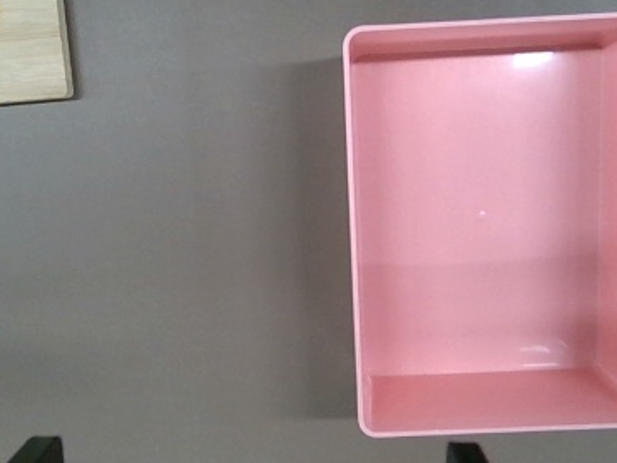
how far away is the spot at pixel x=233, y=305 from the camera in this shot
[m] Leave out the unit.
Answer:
0.613
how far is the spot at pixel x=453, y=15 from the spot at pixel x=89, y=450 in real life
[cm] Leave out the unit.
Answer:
53.9
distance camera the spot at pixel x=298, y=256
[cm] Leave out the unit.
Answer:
60.3
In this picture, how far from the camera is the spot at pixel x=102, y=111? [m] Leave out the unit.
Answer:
0.584
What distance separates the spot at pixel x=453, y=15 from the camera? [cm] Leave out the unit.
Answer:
56.1
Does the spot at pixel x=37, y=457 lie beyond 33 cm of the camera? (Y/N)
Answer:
N
